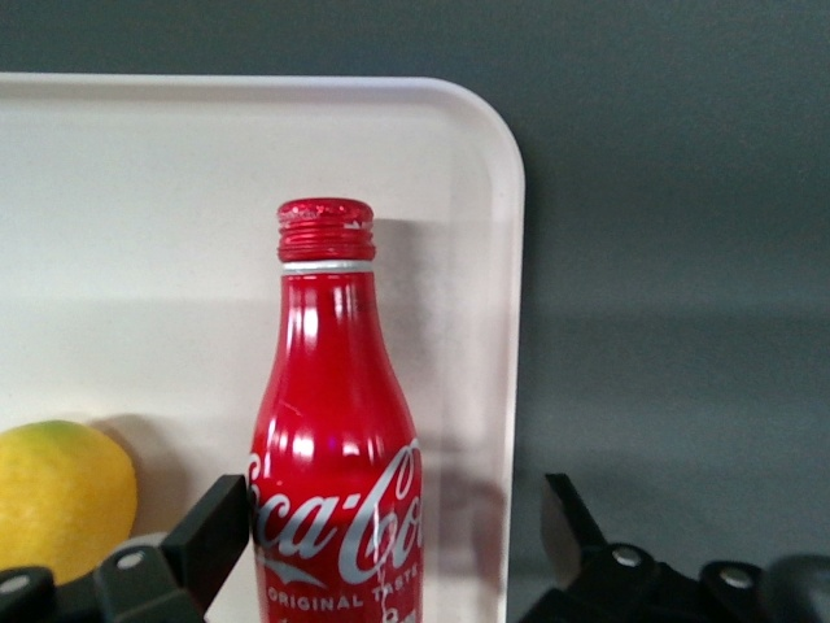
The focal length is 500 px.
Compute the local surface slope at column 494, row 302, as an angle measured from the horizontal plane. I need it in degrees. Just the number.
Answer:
26
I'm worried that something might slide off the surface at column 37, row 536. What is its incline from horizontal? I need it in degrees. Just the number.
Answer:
38
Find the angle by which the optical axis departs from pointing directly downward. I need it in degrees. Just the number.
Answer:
5
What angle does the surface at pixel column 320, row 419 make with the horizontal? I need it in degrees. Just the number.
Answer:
19
